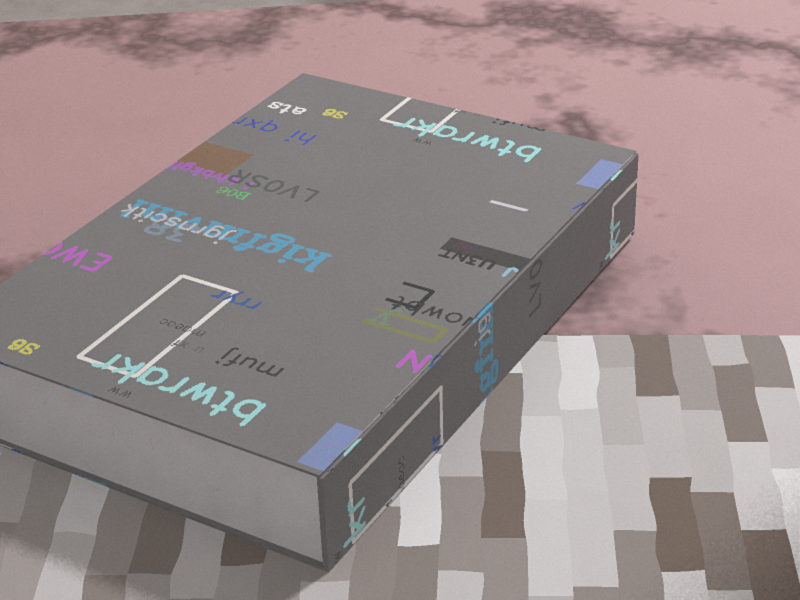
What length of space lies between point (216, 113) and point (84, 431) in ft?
0.849

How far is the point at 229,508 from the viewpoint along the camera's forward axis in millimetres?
502

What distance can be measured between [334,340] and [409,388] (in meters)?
0.034

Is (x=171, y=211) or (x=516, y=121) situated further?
(x=516, y=121)

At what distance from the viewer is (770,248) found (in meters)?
0.638

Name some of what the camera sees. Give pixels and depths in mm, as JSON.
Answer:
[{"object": "book", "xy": [304, 308], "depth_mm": 542}]

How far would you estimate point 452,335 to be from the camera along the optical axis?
0.527 metres

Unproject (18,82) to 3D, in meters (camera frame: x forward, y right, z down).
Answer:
(0.780, -0.177, -0.101)

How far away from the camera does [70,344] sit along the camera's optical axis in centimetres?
52.9

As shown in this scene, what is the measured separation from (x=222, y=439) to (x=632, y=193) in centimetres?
21.7

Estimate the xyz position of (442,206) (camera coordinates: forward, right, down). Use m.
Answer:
(0.595, 0.015, -0.033)

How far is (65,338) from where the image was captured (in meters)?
0.532

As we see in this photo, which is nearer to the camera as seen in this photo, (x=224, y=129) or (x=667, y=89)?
(x=224, y=129)

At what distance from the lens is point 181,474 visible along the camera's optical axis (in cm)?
50.6

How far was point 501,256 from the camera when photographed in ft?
1.857

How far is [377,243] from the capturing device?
1.888ft

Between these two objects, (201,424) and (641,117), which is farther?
(641,117)

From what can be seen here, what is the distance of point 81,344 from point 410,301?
0.105m
